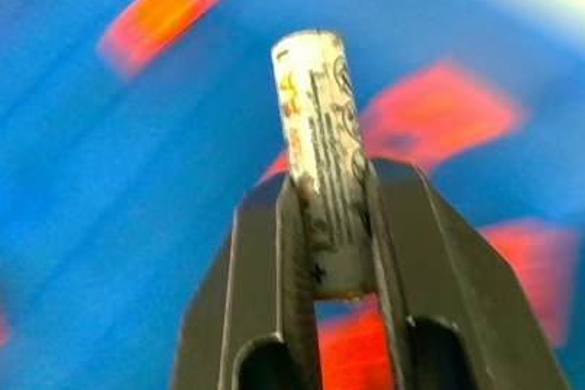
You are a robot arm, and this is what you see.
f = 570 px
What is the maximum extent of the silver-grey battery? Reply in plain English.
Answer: The overall length of the silver-grey battery works out to 4.7 centimeters.
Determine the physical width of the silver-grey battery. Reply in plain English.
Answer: The estimated width of the silver-grey battery is 1.3 centimeters.
